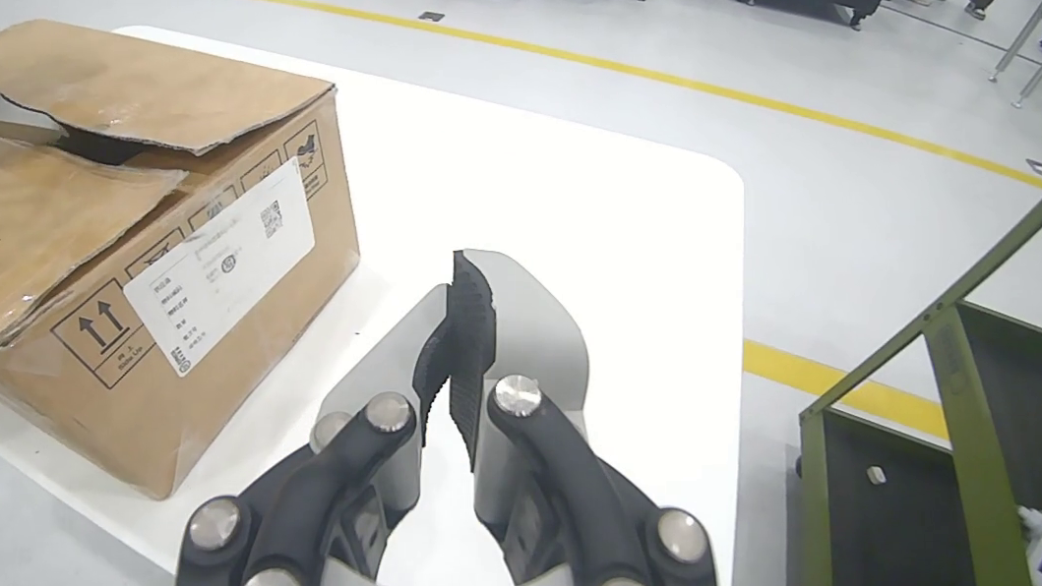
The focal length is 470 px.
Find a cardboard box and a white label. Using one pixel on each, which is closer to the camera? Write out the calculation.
Cardboard box: at (124, 304), depth ≈ 21.8 cm
White label: at (212, 278), depth ≈ 26.4 cm
Comparison: 21.8 < 26.4
Closer to the camera: cardboard box
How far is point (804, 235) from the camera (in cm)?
148.7
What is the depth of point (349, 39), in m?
2.251
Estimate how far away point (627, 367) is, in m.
0.364
